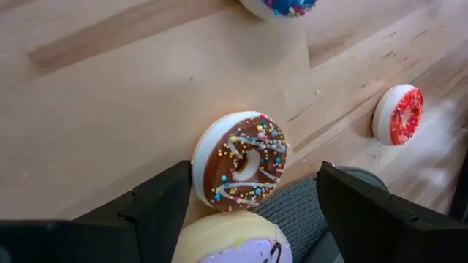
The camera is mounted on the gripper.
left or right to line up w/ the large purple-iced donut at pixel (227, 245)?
Left.
